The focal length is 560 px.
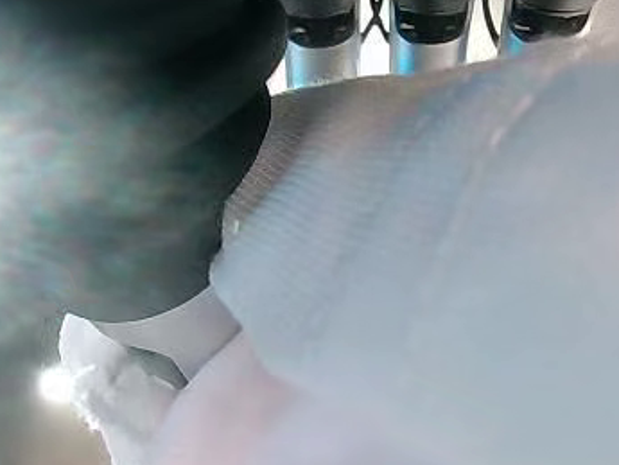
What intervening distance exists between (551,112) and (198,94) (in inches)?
2.14

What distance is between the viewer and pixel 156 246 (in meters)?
0.093

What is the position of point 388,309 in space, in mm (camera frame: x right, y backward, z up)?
(13, -88, -12)

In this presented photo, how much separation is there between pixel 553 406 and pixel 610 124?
0.150 feet

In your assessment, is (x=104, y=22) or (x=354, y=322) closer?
(x=104, y=22)

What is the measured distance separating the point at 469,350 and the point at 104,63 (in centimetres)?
6.4

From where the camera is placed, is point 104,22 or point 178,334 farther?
point 178,334

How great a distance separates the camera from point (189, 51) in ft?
0.228

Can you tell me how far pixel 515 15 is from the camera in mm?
116

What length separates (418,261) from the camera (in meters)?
0.087

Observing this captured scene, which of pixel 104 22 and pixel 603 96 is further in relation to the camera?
pixel 603 96

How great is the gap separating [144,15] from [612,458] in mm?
89

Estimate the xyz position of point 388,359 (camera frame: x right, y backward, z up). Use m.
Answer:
(0.013, -0.088, -0.021)

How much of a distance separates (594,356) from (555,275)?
0.046ft

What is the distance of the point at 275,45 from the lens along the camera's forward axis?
0.077 meters

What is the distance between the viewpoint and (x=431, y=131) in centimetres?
9.1

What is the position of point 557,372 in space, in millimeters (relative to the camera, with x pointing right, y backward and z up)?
(39, -84, -22)

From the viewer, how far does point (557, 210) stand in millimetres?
85

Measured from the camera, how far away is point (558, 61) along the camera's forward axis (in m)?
0.088

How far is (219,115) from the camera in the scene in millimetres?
78

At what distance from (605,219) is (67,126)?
0.256 feet
